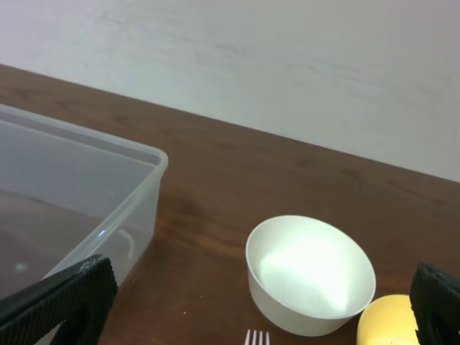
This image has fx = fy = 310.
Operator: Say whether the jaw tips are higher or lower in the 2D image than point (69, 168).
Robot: lower
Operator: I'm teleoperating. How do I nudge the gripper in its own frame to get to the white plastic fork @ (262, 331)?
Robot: right: 3 mm, down: 163 mm and forward: 112 mm
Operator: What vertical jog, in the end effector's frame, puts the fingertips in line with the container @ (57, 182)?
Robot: down: 77 mm
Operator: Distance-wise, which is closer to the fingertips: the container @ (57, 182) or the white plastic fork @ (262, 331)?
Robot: the white plastic fork
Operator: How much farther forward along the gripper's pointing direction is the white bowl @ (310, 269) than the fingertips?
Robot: 188 mm
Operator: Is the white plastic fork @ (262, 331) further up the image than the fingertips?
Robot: no
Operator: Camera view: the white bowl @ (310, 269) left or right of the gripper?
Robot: right
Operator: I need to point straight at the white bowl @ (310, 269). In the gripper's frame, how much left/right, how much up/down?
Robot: right: 56 mm and down: 163 mm
